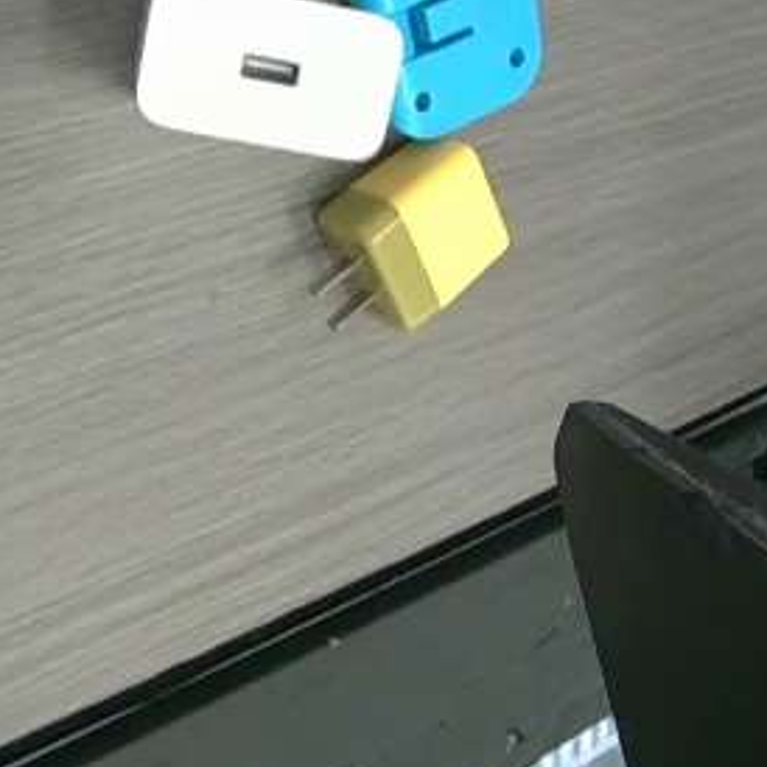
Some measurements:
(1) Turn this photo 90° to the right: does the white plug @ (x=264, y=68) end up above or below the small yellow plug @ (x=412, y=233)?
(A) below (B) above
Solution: (B)
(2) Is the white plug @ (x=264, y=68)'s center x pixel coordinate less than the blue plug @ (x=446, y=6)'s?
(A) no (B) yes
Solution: (B)
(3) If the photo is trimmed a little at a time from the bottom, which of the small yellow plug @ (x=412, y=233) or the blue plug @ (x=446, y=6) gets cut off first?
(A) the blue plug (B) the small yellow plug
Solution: (B)
